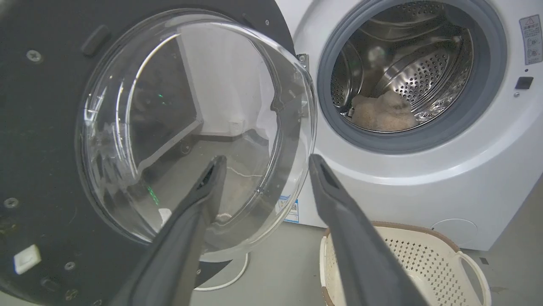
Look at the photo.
What is the depth value of pixel x=426, y=273? Use mm. No need to be exact. Just the number.
Answer:
511
What is the depth value of pixel x=232, y=290? Use mm. No need to be exact. Just the number.
Answer:
568
What is the depth value of pixel x=370, y=43? Use mm. No need to be exact. Just the number.
Answer:
705
What is the depth value of pixel x=421, y=128? Use mm. No need to be exact. Just the number.
Answer:
497
